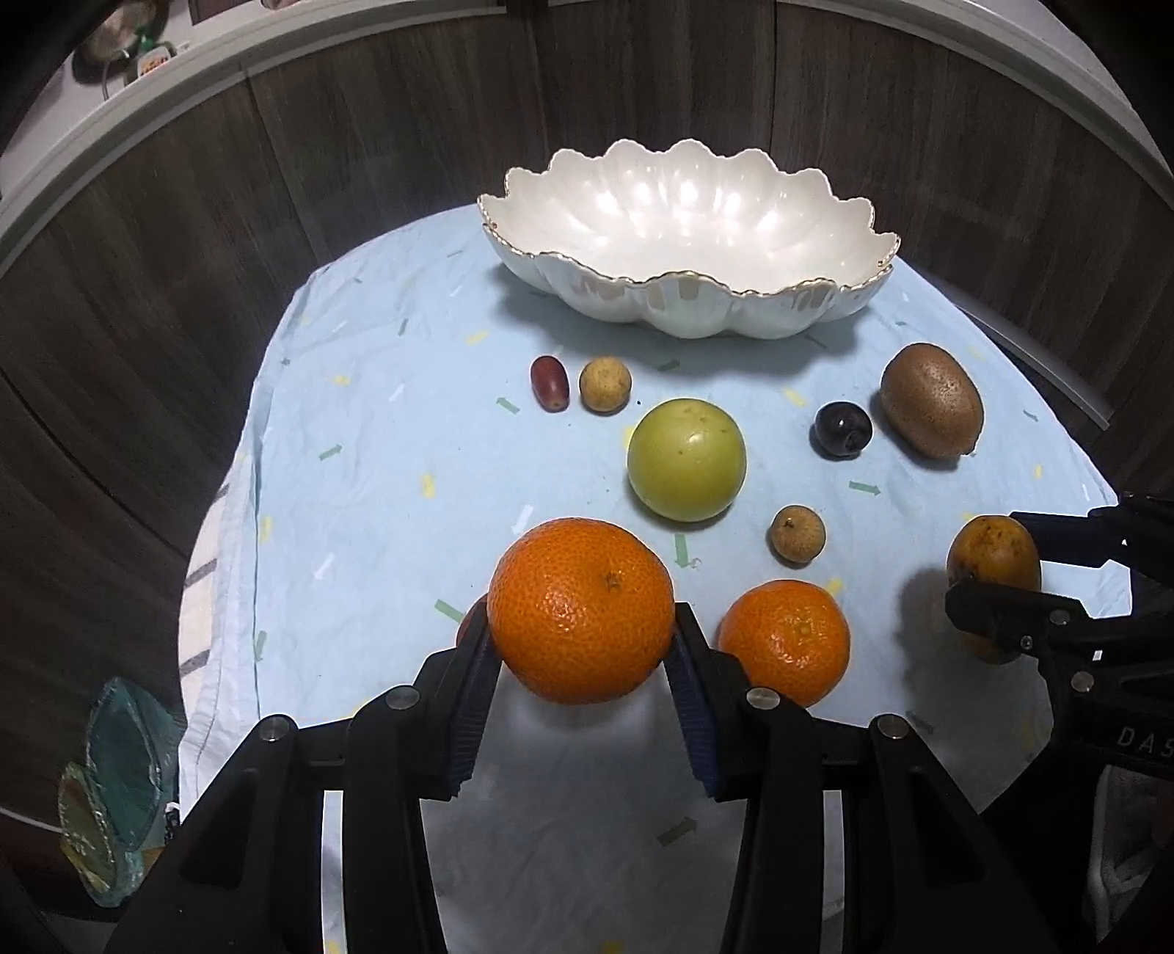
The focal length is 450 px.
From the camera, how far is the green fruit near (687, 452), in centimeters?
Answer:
15.6
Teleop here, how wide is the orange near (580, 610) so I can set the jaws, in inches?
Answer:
1.7
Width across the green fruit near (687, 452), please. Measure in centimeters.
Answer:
4.5
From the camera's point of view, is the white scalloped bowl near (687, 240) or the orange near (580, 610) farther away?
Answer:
white scalloped bowl
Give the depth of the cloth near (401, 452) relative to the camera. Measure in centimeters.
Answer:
21.6
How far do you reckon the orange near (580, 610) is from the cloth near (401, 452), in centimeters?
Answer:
16.1
